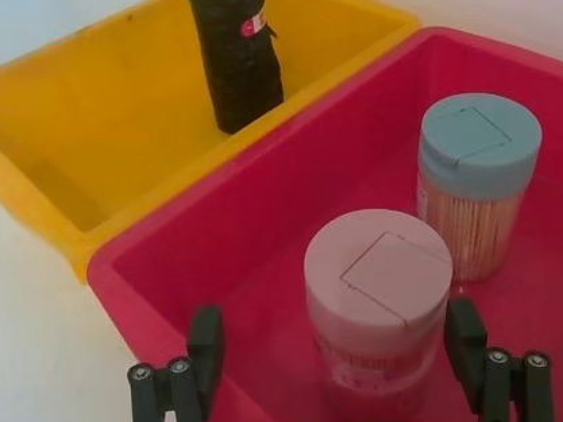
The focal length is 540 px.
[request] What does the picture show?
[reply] A gripper is positioned around a pink-lidded jar in a red bin, with another jar behind it and a yellow bin alongside.
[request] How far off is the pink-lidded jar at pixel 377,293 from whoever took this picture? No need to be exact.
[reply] 17 centimetres
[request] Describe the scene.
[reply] A red bin and a yellow bin sit side by side on a pale surface. The red bin holds two toothpick jars, one with a pink lid and one with a blue-grey lid, and a dark cylindrical object stands in the yellow bin. The black fingers of a gripper are on either side of the pink-lidded jar.
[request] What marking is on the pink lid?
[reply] A thin dark four-sided outline
